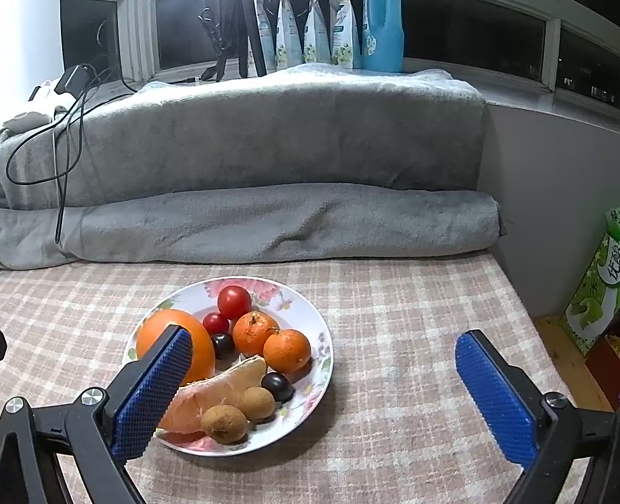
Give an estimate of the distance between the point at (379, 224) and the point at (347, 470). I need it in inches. 10.2
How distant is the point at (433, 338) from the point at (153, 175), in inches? 14.9
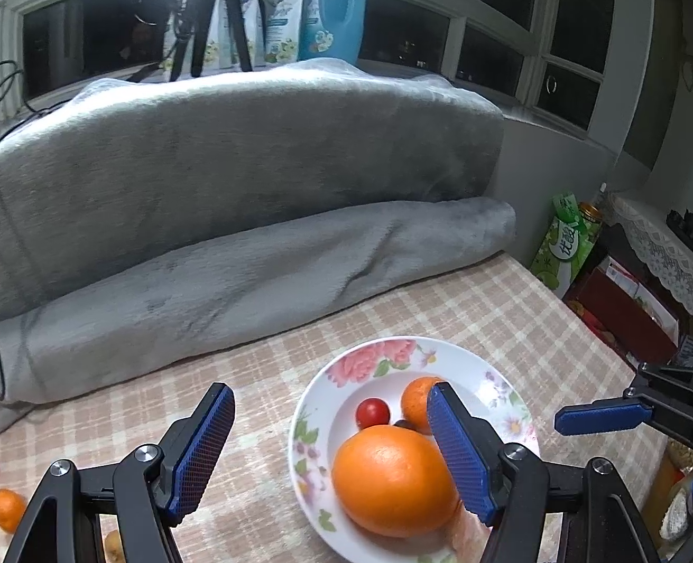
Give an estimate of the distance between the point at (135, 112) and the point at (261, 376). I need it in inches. 8.6
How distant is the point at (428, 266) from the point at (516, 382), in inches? 6.0
